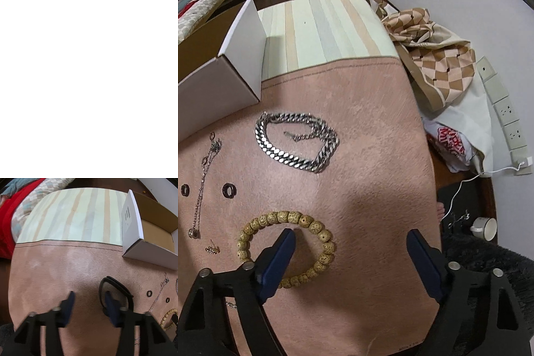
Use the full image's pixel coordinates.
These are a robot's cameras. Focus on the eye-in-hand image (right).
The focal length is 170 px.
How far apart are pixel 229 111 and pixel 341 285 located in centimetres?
18.7

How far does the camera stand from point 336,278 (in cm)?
11.7

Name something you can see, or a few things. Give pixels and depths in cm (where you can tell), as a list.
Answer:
- pink mat (366, 137): 13.1 cm
- bead bracelet (305, 221)

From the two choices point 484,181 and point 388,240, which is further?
point 484,181

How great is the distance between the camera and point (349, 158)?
0.128 meters

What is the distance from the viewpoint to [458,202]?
1.844ft

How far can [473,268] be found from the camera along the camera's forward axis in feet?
0.632

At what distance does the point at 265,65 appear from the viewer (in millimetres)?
131

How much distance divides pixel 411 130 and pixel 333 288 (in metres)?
0.148

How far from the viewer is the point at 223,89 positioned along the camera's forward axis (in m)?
0.088

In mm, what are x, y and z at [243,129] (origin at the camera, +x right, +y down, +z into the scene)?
(-101, -45, 122)

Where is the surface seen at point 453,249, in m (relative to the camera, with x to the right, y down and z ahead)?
(0.195, 0.137, 0.272)

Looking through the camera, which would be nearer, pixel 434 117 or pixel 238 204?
pixel 238 204

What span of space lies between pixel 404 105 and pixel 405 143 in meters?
0.036

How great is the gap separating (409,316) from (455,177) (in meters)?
0.602

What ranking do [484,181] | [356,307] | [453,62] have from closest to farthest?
[356,307]
[453,62]
[484,181]

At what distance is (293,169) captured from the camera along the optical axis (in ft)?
0.404

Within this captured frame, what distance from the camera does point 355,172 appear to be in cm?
12.7
